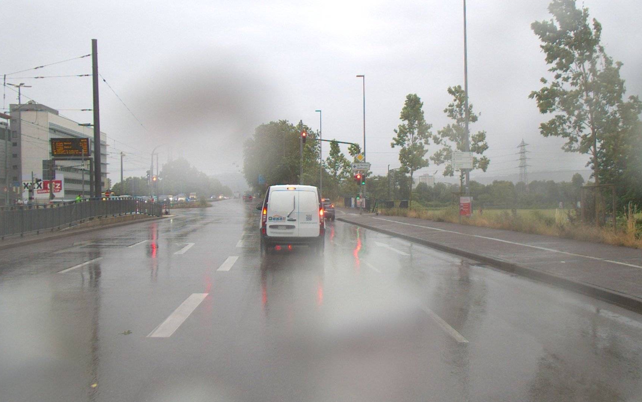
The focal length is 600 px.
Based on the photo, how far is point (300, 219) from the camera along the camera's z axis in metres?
15.7

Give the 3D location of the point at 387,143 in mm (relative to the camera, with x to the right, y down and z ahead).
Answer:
(5584, -4575, 50338)

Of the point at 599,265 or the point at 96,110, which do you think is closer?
the point at 599,265

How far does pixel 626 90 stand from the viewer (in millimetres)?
18577

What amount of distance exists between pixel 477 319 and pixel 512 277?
408cm

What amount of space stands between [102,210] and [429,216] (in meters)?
17.5

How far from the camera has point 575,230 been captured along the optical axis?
1839cm

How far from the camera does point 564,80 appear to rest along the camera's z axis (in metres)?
19.8

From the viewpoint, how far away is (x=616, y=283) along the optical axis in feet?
32.4

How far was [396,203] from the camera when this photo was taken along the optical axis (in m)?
50.7

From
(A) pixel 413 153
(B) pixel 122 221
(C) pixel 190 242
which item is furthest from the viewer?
(C) pixel 190 242

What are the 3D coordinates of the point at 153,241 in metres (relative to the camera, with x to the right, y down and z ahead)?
(-13.62, 3.15, 49.22)

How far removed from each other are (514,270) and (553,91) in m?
8.39

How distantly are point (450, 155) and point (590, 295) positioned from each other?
23.5 metres

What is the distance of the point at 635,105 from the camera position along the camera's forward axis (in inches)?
730

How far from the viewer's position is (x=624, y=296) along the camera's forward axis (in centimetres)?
889

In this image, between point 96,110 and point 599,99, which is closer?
point 599,99

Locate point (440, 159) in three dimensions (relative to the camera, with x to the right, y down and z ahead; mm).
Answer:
(6567, -2173, 33174)

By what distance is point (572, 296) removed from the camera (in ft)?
31.0

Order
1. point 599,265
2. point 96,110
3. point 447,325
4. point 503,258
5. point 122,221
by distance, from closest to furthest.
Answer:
point 447,325 < point 599,265 < point 503,258 < point 96,110 < point 122,221

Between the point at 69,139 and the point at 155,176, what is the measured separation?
71.2ft

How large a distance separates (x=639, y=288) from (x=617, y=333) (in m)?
2.96

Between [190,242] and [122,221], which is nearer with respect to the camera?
[122,221]
